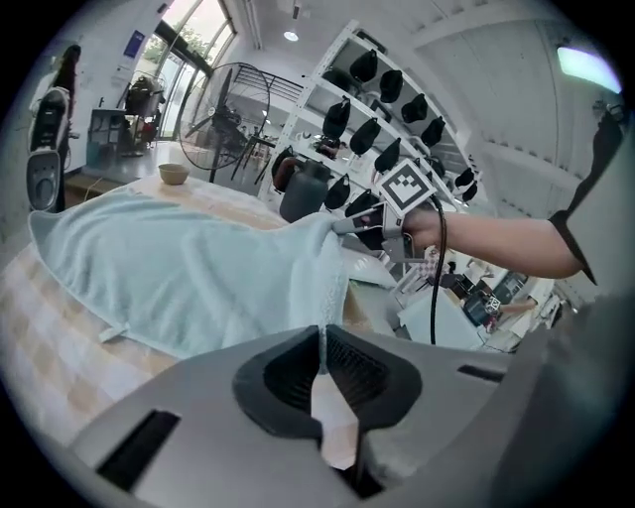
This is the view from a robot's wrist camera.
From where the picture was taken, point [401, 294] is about 213.0 cm away.
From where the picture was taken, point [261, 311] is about 19.6 cm away.
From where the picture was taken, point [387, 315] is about 157.8 cm away.
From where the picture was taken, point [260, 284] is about 23.0 cm away.
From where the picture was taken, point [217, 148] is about 85.7 cm away.
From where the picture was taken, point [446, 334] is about 94.5 cm away.
